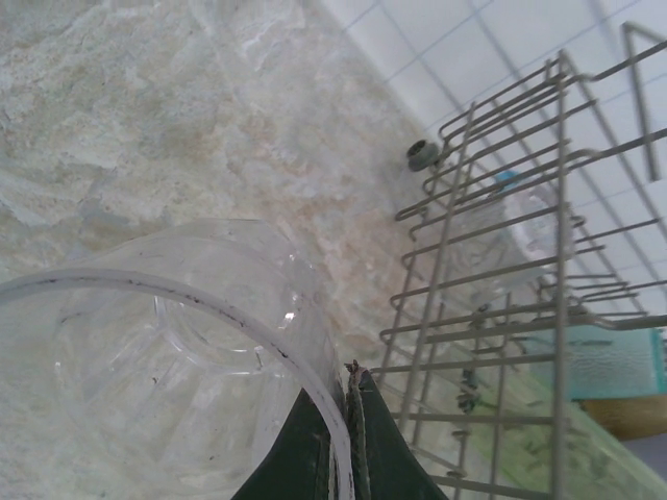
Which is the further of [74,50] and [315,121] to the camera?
[315,121]

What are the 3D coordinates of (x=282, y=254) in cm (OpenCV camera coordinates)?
(-3.5, 0.2, 29.1)

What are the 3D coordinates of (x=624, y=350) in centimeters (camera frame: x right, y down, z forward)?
(24.6, 8.3, 33.9)

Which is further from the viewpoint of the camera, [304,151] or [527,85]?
[527,85]

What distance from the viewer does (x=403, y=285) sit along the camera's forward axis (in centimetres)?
37.7

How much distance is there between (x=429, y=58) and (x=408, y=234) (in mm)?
209

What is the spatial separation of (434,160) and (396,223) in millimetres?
75

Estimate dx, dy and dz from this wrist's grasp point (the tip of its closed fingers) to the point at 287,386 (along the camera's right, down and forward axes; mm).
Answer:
(-20, 24, 77)

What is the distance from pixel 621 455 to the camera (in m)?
0.268

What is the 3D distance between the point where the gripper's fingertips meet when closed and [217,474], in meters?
0.106

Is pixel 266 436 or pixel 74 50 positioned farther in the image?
pixel 74 50

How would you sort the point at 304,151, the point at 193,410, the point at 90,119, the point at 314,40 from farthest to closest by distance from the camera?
1. the point at 314,40
2. the point at 304,151
3. the point at 90,119
4. the point at 193,410

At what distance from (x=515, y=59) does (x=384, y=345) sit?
33.0 centimetres

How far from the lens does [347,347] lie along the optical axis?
0.312 m

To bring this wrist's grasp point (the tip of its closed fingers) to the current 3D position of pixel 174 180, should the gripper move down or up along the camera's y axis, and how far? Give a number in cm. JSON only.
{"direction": "up", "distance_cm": 7.8}

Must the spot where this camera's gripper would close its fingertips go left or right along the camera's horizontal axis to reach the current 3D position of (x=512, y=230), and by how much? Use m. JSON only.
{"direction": "right", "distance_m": 0.116}

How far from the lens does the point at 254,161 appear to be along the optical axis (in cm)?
30.3

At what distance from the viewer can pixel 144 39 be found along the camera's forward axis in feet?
0.885

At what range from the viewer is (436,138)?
0.523 metres

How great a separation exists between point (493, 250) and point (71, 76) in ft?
0.929

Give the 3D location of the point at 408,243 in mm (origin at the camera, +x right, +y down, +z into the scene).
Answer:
(74, -9, 401)

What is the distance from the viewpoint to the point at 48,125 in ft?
0.710

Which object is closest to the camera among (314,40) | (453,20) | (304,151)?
(304,151)

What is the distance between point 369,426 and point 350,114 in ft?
1.209

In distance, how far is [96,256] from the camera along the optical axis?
21.3 centimetres

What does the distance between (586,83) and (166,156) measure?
1.384 feet

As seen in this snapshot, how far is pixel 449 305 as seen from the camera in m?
0.364
